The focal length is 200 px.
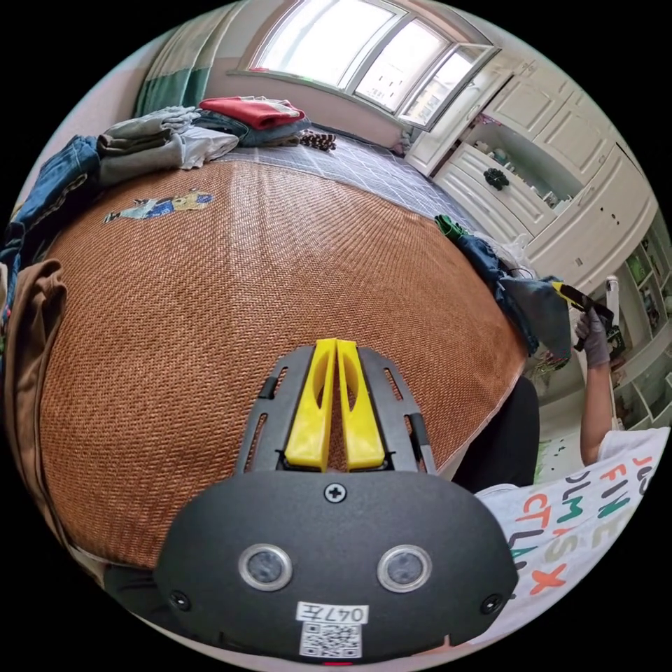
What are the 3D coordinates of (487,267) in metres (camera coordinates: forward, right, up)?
(0.966, 0.934, 0.462)

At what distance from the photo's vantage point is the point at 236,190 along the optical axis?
1.327ft

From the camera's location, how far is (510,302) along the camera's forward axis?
927mm

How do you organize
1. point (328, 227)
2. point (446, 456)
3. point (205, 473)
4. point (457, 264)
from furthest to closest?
point (457, 264) → point (328, 227) → point (446, 456) → point (205, 473)

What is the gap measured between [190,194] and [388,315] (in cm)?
56.4

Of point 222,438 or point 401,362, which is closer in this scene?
point 222,438

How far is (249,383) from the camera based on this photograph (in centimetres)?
21.7

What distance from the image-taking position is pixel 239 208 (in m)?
0.362

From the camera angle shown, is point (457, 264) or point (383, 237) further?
point (457, 264)

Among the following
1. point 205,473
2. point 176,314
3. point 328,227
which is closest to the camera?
point 205,473

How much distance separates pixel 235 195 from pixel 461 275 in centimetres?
97.1

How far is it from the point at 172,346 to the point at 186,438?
110mm

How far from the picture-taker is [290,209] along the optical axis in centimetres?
44.8

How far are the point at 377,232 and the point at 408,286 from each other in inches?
9.70

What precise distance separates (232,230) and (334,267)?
0.222 meters

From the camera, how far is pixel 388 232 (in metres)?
0.643

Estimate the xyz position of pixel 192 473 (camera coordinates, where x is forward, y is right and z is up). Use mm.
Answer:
(143, -152, -138)

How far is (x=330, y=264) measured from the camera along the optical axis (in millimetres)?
387

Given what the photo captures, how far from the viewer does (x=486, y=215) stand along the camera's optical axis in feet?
5.545

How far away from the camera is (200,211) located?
0.995 ft

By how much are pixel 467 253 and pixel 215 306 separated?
1.361 metres

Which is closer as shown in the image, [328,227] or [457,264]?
[328,227]

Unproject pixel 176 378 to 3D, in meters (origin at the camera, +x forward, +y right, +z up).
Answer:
(0.178, -0.185, -0.042)
